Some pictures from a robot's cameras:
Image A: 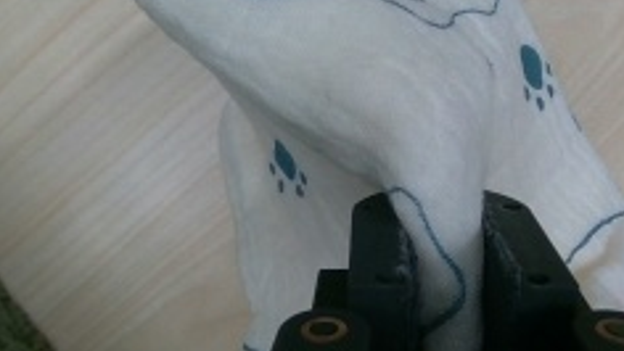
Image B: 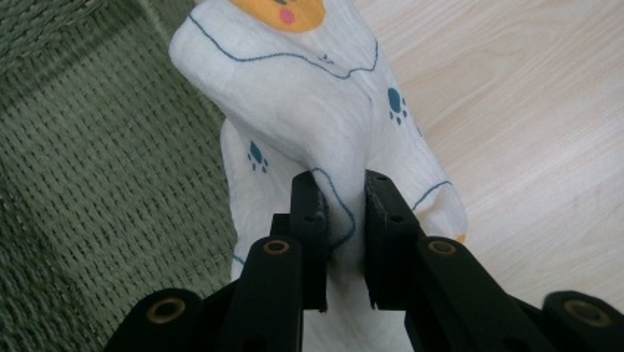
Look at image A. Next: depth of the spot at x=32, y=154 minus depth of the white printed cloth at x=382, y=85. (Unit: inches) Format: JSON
{"value_in": 5.7}
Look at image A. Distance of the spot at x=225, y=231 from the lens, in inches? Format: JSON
{"value_in": 8.7}
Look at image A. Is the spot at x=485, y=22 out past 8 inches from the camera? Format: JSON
{"value": false}
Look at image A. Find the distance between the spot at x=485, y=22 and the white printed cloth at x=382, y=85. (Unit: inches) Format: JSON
{"value_in": 2.4}
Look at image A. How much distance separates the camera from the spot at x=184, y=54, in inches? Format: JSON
{"value_in": 9.0}
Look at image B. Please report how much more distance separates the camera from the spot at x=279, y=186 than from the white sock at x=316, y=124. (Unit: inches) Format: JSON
{"value_in": 1.3}
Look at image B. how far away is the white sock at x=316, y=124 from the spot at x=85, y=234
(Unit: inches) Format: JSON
{"value_in": 12.8}
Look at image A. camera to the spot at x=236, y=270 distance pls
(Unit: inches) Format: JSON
{"value_in": 8.7}
